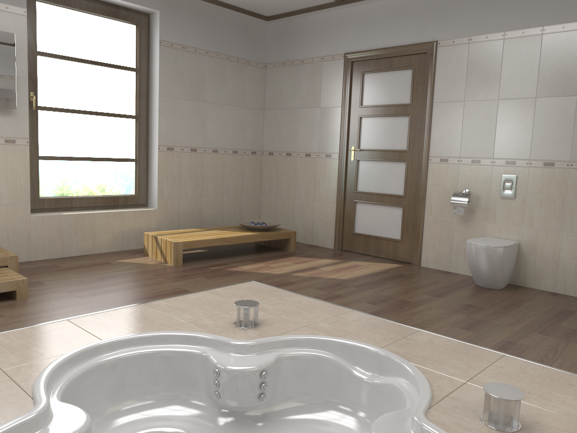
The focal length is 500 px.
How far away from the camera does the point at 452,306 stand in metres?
3.56

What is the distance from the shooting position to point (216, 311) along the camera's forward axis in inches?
127

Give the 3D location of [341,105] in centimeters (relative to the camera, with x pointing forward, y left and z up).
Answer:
(543, -57, 120)

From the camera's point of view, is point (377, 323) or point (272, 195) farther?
point (272, 195)

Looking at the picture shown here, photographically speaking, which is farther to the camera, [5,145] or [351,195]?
[351,195]

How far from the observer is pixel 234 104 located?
5883mm

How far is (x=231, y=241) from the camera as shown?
4.81m

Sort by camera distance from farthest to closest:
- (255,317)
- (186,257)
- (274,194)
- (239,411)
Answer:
(274,194), (186,257), (255,317), (239,411)

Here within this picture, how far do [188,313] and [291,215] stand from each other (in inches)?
118

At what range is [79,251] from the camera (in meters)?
4.71

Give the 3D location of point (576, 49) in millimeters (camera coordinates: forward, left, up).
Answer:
(3868, -2231, 1289)

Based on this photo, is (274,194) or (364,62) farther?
(274,194)

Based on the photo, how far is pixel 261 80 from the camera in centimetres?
615

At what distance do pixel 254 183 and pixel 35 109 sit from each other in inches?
103

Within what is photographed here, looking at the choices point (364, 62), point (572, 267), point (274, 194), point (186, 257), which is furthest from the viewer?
point (274, 194)

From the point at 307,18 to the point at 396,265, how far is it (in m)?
2.97

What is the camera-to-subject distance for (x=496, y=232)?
4368 millimetres

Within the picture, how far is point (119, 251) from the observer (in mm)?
4996

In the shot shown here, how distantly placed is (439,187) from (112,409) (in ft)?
11.2

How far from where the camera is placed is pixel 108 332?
277 cm

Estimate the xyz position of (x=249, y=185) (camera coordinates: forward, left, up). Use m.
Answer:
(6.21, 0.48, 0.39)

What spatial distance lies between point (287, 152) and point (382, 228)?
1.56m

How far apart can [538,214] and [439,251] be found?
0.95 metres
